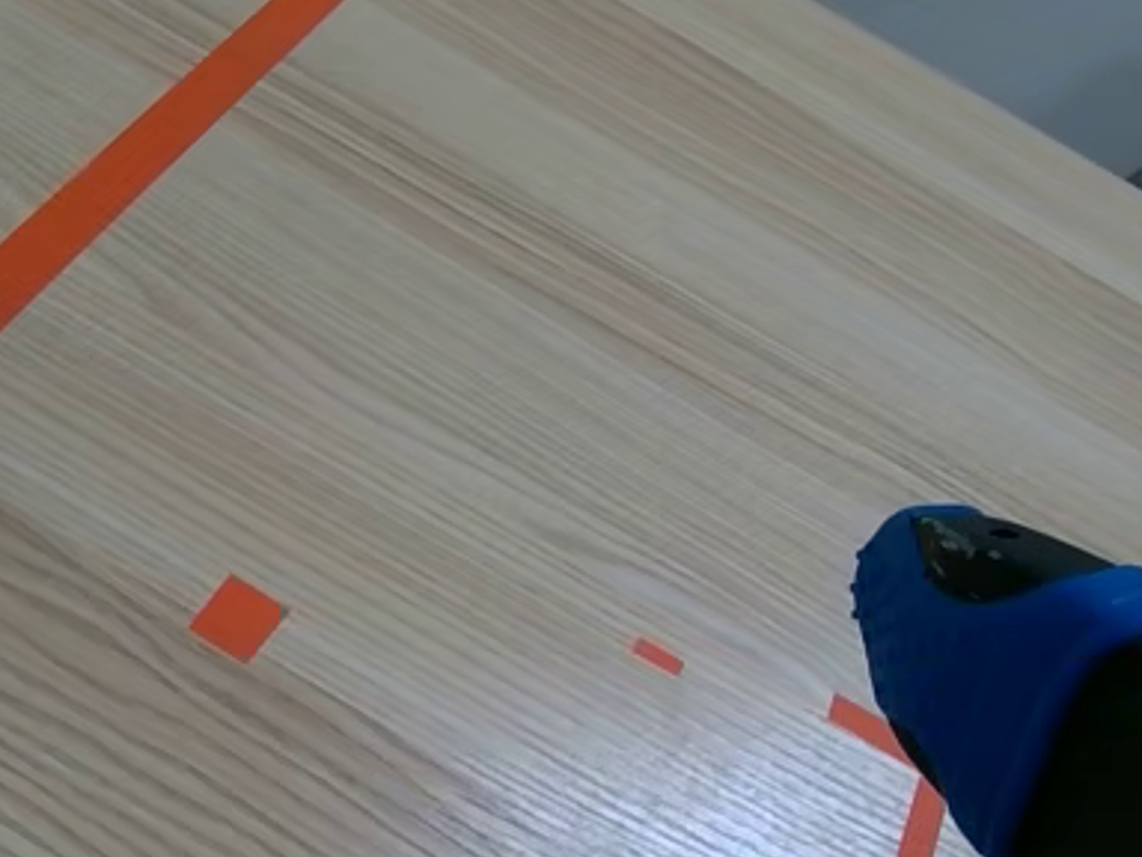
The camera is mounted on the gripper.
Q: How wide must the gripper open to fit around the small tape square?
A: approx. 19 millimeters
